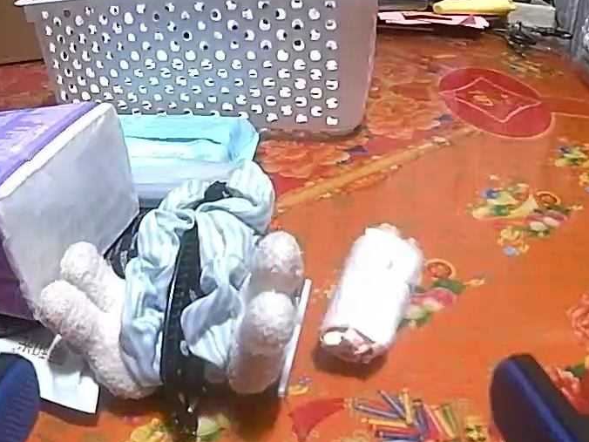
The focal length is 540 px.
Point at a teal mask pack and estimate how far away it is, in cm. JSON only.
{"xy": [190, 146], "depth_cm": 34.7}
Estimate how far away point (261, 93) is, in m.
0.40
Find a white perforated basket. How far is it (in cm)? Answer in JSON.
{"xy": [217, 43], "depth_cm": 37.8}
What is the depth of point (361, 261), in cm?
25.0
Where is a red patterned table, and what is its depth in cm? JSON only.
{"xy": [533, 211], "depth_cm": 32.7}
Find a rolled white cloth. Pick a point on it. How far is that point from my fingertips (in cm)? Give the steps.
Where the fingertips would meet: pixel (269, 347), depth ≈ 12.9 cm
Rolled white cloth: pixel (372, 294), depth ≈ 23.5 cm
Ahead = object depth - fingertip depth = 23.5 - 12.9 = 10.6 cm
Right of the fingertips ≈ 4.7 cm
Down from the fingertips ≈ 0.6 cm
Total distance = √(ahead² + right² + down²) = √(10.6² + 4.7² + 0.6²) = 11.6 cm
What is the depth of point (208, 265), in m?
0.21
